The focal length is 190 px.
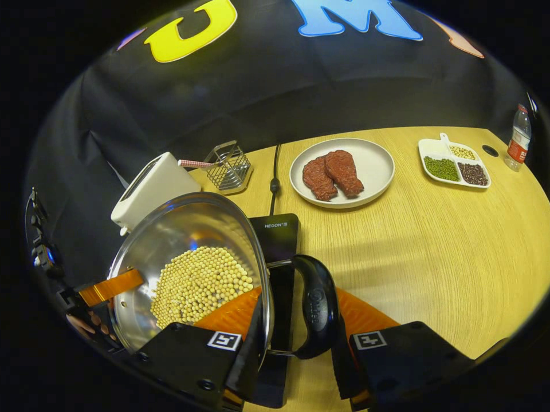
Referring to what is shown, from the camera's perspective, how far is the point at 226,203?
167 mm

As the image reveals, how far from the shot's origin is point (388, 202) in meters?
0.265

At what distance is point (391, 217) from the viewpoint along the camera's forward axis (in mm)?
248

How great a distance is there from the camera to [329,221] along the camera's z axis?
0.957ft

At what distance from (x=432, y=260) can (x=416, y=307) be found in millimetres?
78

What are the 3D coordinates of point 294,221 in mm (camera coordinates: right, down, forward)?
(27, 23, 246)

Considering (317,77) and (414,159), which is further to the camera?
(317,77)

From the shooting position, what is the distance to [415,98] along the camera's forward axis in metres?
0.306

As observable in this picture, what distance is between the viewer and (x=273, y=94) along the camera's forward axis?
39.9 centimetres

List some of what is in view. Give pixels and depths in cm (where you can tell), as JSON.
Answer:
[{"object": "wooden table", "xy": [443, 246], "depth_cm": 17.4}, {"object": "cooktop", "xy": [278, 232], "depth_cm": 24.1}, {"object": "bottle", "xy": [518, 140]}, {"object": "pot", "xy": [180, 240], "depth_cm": 23.4}, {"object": "divided tray", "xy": [455, 169]}]

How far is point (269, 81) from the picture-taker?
1.214ft

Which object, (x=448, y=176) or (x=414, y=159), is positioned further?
(x=414, y=159)

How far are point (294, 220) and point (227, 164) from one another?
23.6cm

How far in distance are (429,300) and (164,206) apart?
37.8 cm

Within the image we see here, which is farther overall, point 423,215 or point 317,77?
point 317,77

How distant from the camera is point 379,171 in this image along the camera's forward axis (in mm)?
307

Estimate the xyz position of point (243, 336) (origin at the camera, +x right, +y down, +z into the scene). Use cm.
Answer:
(-1.8, 7.1, 6.7)

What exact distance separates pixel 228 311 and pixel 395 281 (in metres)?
0.211
